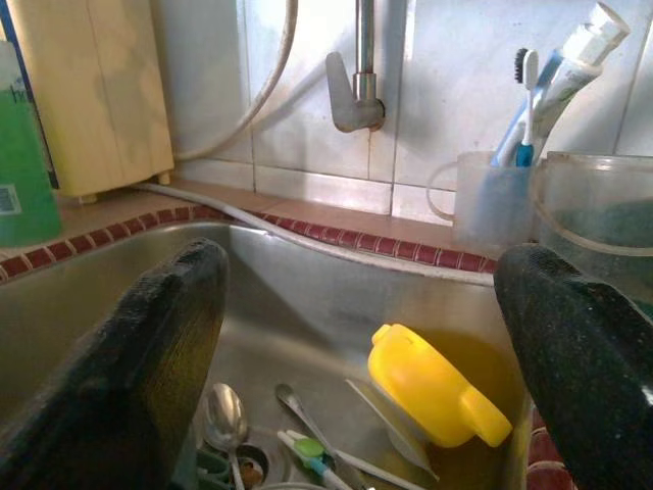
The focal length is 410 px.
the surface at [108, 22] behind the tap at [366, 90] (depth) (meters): 0.06
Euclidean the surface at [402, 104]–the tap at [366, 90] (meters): 0.05
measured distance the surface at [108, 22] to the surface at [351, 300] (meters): 0.39
